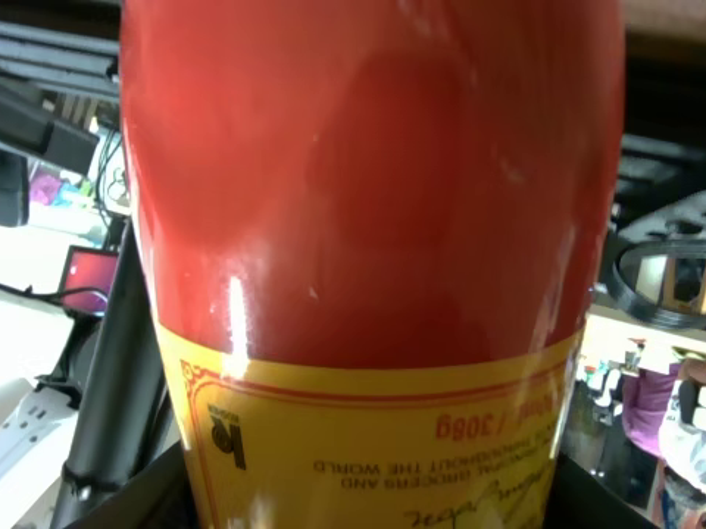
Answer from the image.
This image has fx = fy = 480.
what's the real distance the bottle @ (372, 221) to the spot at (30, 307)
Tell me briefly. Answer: About 389 mm apart.
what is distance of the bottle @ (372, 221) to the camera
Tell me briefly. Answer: That's 58 mm.
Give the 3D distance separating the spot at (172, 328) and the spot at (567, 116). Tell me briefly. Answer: Approximately 62 mm.
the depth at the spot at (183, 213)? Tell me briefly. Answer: I'd estimate 64 mm.
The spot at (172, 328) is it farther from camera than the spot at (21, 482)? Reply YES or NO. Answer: NO
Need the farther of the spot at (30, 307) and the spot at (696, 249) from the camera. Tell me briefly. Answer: The spot at (30, 307).
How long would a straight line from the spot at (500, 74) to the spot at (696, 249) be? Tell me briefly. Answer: Just about 137 mm.
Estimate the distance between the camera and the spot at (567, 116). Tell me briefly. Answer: The spot at (567, 116) sits about 62 mm away.
